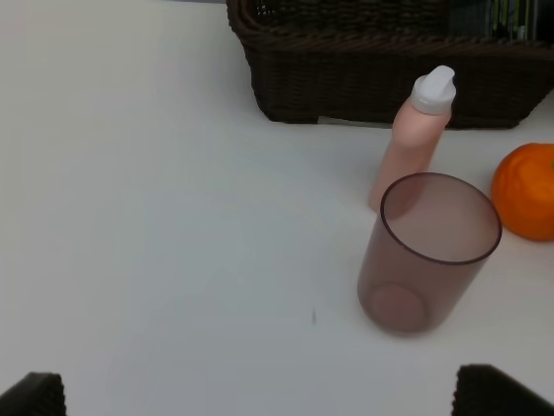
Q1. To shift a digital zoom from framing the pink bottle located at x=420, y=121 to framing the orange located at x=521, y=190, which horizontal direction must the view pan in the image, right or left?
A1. Right.

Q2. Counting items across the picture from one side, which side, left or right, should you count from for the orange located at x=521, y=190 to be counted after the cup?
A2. Left.

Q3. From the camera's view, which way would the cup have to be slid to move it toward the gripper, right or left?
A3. Left.

